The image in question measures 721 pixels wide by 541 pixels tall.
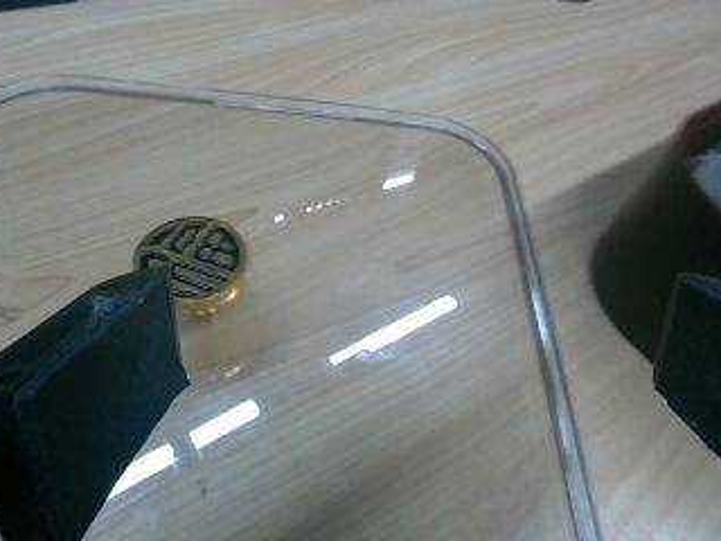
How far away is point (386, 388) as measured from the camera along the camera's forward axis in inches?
6.43

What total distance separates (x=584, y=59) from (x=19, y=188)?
324 millimetres

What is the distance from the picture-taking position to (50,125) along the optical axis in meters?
0.22

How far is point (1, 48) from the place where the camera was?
0.26 meters

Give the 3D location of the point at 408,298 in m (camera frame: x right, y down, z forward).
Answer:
(0.019, 0.011, 0.186)

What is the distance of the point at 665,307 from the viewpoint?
16.6 cm

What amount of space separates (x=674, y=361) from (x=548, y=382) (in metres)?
0.10

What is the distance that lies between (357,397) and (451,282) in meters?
0.06

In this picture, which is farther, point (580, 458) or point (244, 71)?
point (244, 71)

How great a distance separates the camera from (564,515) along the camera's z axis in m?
0.14

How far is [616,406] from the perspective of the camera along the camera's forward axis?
0.17 metres

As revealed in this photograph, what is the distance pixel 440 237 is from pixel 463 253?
0.039 ft

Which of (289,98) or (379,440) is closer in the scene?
(379,440)

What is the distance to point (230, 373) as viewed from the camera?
16.1 centimetres

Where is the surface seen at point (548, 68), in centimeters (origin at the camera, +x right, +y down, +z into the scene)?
(11.8, -12.6, 30.2)

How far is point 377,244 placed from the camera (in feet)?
0.66

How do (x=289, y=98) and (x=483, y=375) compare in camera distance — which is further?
(x=289, y=98)

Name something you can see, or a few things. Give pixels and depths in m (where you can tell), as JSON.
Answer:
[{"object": "clear lid", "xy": [345, 280]}, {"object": "gold knob", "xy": [194, 262], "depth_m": 0.145}]
